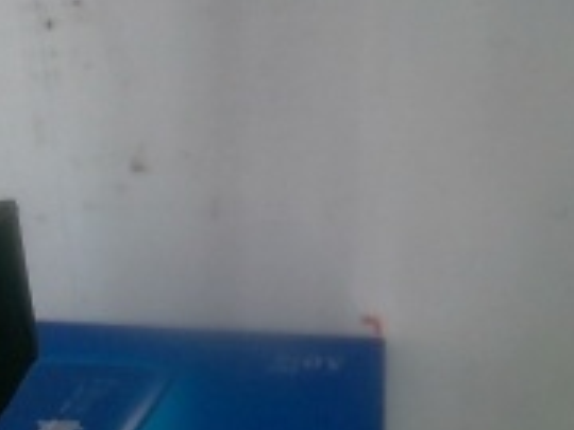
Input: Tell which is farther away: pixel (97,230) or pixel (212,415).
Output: Pixel (97,230)
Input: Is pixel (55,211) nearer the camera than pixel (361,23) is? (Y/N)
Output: N
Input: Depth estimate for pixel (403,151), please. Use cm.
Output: 31.0 cm
